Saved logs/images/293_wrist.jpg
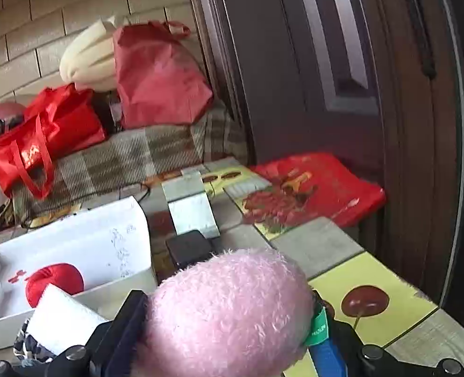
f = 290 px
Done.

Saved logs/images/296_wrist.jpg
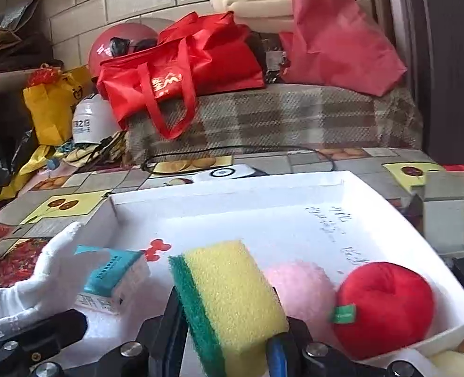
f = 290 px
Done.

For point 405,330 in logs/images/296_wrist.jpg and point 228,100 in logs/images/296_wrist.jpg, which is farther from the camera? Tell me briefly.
Point 228,100 in logs/images/296_wrist.jpg is the farther one.
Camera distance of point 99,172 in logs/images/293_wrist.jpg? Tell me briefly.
That's 75.6 cm.
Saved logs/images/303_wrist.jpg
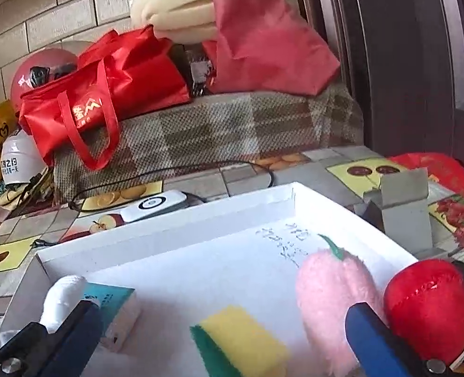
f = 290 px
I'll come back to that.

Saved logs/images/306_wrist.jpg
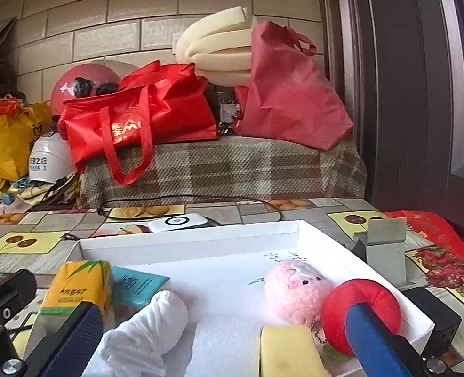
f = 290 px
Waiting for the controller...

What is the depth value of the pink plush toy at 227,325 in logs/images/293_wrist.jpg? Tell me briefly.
The camera is 7.9 cm from the pink plush toy at 227,325 in logs/images/293_wrist.jpg.
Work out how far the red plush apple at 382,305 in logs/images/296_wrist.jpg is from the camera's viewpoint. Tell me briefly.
It's about 13.4 cm away.
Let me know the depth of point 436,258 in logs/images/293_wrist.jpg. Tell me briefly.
Looks like 29.6 cm.
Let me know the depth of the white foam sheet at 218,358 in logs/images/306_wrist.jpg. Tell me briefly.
I'd say 17.7 cm.
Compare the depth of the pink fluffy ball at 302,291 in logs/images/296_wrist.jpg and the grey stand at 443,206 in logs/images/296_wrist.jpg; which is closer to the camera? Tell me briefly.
The closer one is the pink fluffy ball.
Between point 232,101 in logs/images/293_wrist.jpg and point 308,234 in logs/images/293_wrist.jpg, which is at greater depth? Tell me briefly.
Point 232,101 in logs/images/293_wrist.jpg is further.
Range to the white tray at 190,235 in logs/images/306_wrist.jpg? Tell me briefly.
Depth: 35.4 cm.
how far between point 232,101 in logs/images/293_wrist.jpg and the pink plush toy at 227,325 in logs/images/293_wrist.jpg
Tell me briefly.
I'd say 82.1 cm.
